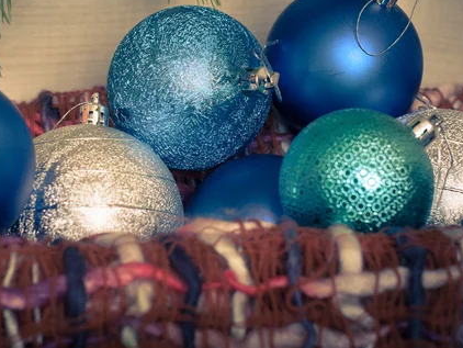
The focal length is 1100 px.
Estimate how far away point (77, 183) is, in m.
0.41
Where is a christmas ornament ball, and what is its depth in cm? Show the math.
Location: (98, 186)
Opposite edges: (34, 183), (177, 190)
Size in pixels = √((177 - 34)² + (190 - 183)²) = 143 px
Physical size ≈ 5.3 cm
Depth = focal length × physical size / size in pixels = 1100 × 5.3 / 143 = 40.8 cm
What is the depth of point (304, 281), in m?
0.33
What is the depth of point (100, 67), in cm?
52.7
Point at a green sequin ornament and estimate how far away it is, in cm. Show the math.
Location: (357, 174)
Opposite edges: (281, 170), (433, 177)
Size in pixels = √((433 - 281)² + (177 - 170)²) = 152 px
Physical size ≈ 5.3 cm
Depth = focal length × physical size / size in pixels = 1100 × 5.3 / 152 = 38.4 cm
